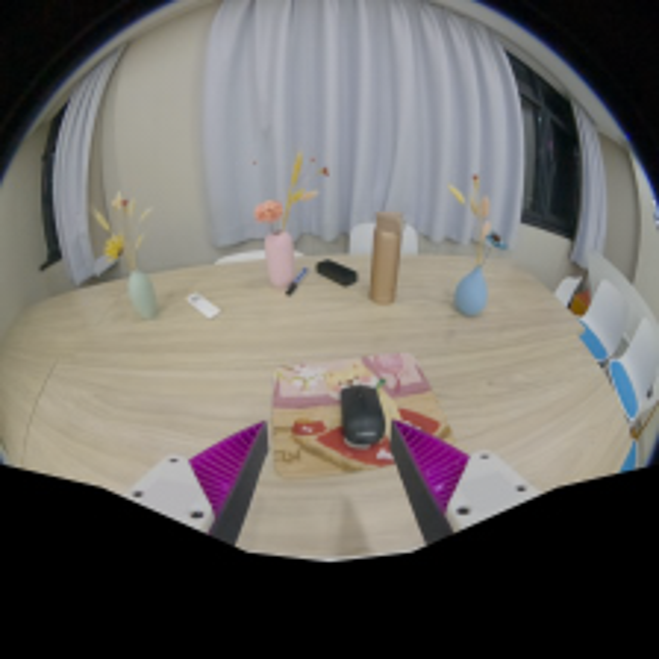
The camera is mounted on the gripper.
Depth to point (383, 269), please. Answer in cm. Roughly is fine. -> 56 cm
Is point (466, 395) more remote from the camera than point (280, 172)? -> no
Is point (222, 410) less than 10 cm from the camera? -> no
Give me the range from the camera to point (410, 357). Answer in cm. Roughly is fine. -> 47 cm
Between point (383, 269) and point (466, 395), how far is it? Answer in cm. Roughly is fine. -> 32 cm
